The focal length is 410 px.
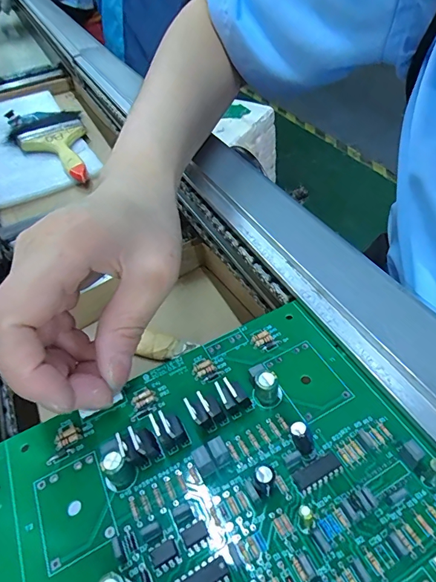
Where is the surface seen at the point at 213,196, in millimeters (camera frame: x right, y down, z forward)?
(-3, -68, 289)

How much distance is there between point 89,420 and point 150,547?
0.059m

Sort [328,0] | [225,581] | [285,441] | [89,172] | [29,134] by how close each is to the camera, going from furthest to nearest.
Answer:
[29,134] > [89,172] > [328,0] > [285,441] > [225,581]

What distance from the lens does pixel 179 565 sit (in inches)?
5.70

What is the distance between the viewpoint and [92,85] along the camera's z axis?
60.8 centimetres

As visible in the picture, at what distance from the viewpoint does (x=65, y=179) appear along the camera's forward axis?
52.7 cm

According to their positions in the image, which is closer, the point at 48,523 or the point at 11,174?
the point at 48,523

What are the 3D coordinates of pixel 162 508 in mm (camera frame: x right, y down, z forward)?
(-21, 82, 158)

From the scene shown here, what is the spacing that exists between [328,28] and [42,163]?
0.454 metres

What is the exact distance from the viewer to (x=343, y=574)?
138mm

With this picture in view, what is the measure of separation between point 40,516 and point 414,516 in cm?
13.9

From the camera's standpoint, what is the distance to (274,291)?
0.233 meters

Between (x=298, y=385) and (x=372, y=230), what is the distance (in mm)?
1803

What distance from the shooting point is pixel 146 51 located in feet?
4.184

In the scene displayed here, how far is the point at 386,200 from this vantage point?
1.834 metres

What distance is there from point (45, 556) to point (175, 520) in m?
0.048

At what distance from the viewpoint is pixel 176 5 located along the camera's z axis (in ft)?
4.235

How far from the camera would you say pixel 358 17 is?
0.745 feet

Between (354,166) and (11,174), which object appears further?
(354,166)

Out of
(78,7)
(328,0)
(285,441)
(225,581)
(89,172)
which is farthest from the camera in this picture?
(78,7)

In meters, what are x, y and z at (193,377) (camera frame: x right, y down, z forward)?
(-0.011, 0.041, 0.195)

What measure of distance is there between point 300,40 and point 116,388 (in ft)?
0.772

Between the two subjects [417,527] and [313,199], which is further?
[313,199]
